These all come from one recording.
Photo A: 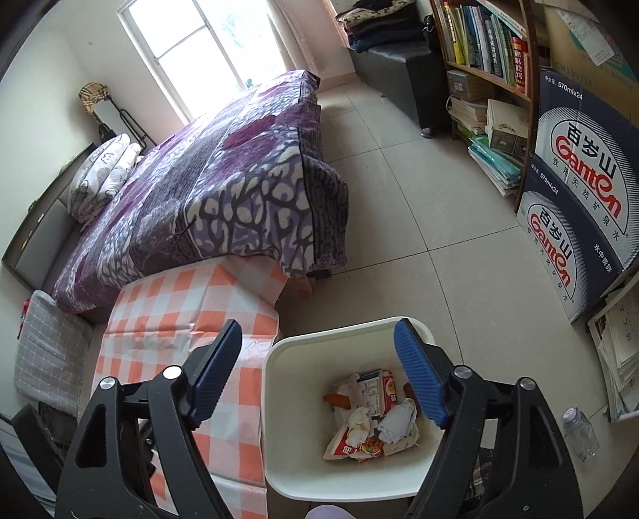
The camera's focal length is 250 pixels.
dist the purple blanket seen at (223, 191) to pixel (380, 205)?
51.3 centimeters
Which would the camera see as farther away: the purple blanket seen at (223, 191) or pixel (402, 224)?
Pixel (402, 224)
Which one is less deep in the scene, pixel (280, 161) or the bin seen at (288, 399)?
The bin seen at (288, 399)
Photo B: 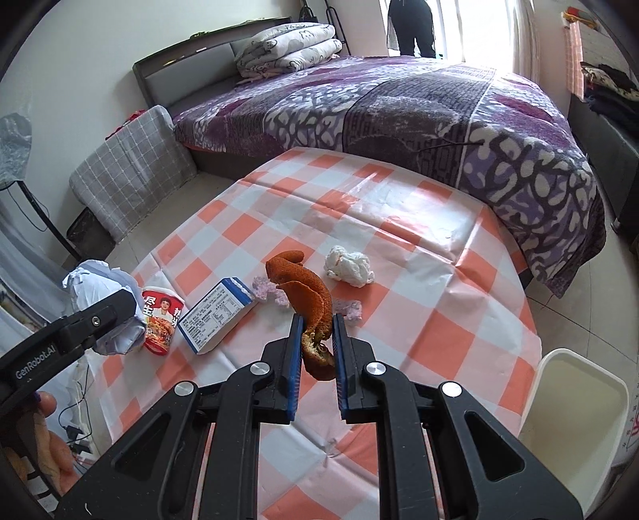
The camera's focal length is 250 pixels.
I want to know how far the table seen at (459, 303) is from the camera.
23.1 centimeters
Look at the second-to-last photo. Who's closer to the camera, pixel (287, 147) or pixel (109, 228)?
Pixel (287, 147)
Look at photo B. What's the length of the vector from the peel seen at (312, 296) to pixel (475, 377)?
19.0 centimeters
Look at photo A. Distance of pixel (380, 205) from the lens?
78.5 centimeters
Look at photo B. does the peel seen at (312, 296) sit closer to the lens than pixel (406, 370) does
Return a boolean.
True
